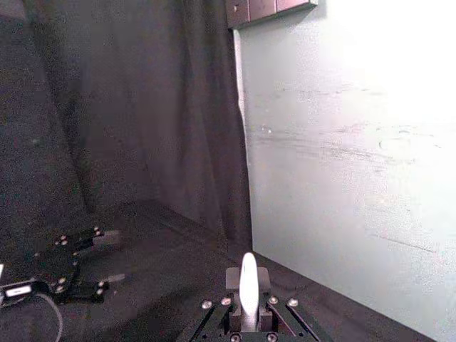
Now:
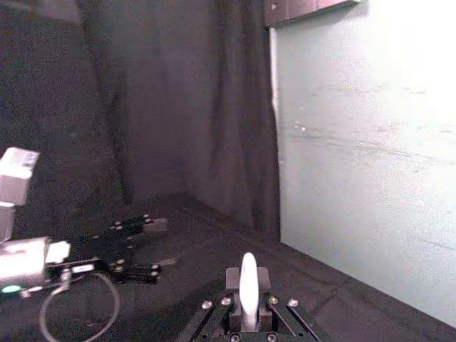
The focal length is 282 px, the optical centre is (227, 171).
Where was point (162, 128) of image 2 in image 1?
[125, 133]
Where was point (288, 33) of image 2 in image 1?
[251, 35]
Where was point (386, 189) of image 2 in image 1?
[350, 189]
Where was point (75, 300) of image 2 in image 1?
[20, 324]
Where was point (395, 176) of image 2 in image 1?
[357, 176]
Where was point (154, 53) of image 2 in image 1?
[113, 55]
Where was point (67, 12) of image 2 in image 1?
[11, 9]
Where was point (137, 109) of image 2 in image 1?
[96, 113]
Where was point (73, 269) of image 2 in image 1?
[7, 293]
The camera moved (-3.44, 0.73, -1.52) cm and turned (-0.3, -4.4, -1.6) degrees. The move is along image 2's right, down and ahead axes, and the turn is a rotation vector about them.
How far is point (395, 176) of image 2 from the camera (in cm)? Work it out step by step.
In image 1: (357, 176)
Lens distortion: small
Corrected for the turn = (357, 176) rotated by (0.3, 4.4, 1.6) degrees = (384, 179)
Parallax in x = 384 − 395 = -11 px
Pixels from centre = 384 − 227 = 157 px
Depth = (focal length × move right − pixels from centre × move ahead) ÷ parallax = (282 × (-3.44) − 157 × (-1.52)) ÷ (-11) = (-970.08 − (-238.64)) ÷ (-11) = -731.44 ÷ (-11) = 66.5 cm
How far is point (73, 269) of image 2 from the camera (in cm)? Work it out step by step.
In image 1: (7, 293)
Lens distortion: small
Corrected for the turn = (7, 293) rotated by (0.3, 4.4, 1.6) degrees = (37, 279)
Parallax in x = 37 − 73 = -36 px
Pixels from centre = 37 − 227 = -190 px
Depth = (focal length × move right − pixels from centre × move ahead) ÷ parallax = (282 × (-3.44) − (-190) × (-1.52)) ÷ (-36) = (-970.08 − 288.8) ÷ (-36) = -1258.88 ÷ (-36) = 35.0 cm
